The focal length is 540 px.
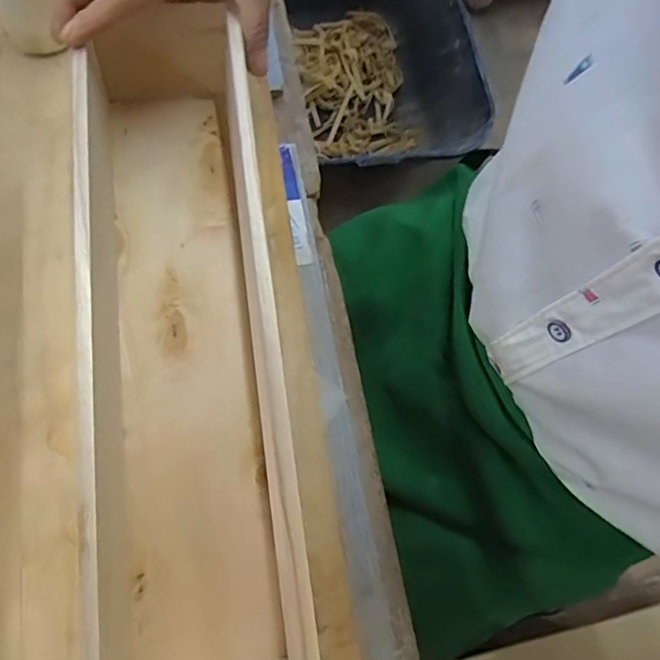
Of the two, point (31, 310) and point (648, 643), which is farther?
point (648, 643)

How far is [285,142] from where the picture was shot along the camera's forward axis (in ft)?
1.39

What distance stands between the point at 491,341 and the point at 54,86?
37.0 centimetres

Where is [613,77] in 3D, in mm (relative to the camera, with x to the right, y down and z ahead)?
(117, -106, 243)

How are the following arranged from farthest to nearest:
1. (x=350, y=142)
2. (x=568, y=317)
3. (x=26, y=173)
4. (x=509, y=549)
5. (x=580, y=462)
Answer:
(x=350, y=142)
(x=509, y=549)
(x=26, y=173)
(x=580, y=462)
(x=568, y=317)

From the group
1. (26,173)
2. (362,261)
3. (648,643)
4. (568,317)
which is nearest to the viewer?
(568,317)

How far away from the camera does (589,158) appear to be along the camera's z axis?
0.833 ft

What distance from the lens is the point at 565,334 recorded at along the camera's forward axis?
0.28 metres

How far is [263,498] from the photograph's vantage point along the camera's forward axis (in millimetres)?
324

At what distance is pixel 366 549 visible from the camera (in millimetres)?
349

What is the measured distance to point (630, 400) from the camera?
0.27 metres

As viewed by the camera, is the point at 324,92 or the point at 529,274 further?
the point at 324,92

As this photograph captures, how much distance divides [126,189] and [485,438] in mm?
323

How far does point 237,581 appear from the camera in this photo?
1.020 feet

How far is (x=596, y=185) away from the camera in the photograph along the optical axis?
0.25 metres

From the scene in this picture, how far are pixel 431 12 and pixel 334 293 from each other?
1.28 meters

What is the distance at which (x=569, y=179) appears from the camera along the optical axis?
0.864ft

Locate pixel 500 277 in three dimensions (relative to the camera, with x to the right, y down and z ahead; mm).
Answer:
(95, -31, 325)

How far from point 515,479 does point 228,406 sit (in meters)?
0.22

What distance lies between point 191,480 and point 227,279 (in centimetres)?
13.3

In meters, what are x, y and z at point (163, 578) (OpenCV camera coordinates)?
(-0.097, 0.142, 0.301)

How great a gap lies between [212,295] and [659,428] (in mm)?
253

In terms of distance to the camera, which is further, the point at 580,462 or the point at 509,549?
the point at 509,549
